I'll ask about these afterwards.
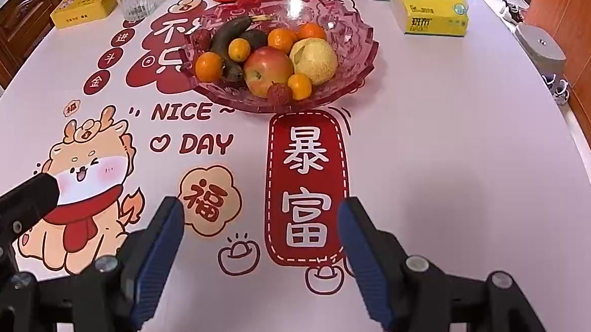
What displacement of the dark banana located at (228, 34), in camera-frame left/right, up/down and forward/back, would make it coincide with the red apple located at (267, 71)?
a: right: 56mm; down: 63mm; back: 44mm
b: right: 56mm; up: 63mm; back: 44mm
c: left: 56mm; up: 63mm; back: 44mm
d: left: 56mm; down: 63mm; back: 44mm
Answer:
a
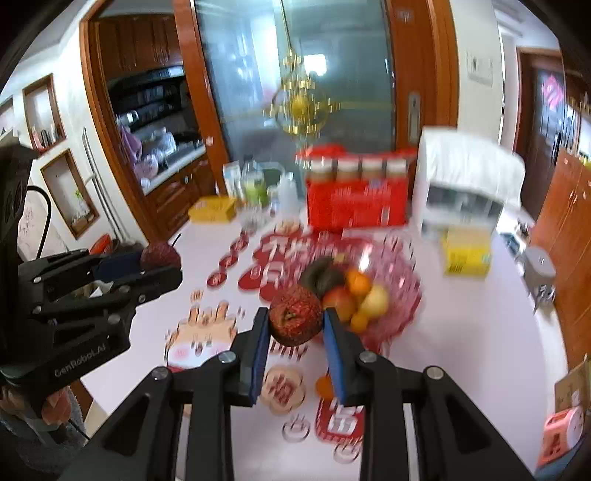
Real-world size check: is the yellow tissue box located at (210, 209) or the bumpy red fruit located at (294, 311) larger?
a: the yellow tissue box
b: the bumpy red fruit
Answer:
a
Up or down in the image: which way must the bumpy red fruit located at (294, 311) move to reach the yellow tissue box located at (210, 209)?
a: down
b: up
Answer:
b
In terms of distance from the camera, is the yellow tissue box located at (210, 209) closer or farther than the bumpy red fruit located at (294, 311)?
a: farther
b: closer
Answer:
a
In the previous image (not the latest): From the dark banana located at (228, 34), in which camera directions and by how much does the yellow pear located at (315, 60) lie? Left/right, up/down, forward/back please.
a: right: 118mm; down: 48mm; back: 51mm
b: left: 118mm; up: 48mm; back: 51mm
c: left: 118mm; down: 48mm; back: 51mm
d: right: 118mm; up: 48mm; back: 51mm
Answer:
a
